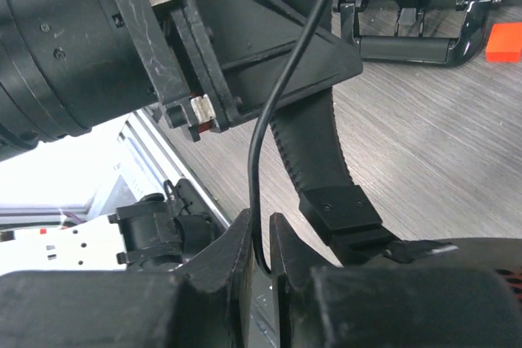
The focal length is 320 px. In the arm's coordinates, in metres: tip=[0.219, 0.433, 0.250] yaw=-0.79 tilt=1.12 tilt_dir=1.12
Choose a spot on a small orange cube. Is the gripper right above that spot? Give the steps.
Small orange cube: pixel (509, 33)
Going straight down, the gripper lands at: (389, 222)
Offset right in the picture ≈ 0.116 m
Offset up in the picture ≈ 0.160 m
Picture right, in the arm's axes = (cos(yaw), sin(yaw)) = (cos(-0.79), sin(-0.79)) = (0.704, -0.710)
Picture up, in the arm's axes = (-sin(yaw), cos(yaw)) = (0.710, 0.704)
Move = offset right × picture right + offset up × picture up = 0.116 × (0.704, -0.710) + 0.160 × (0.710, 0.704) = (0.195, 0.030) m
New position = tip + move = (0.219, 0.433) + (0.195, 0.030) = (0.414, 0.463) m
Length of the move = √(0.195² + 0.030²) = 0.197 m
Lined up (within 0.02 m)? 0.197 ≥ 0.02, so no
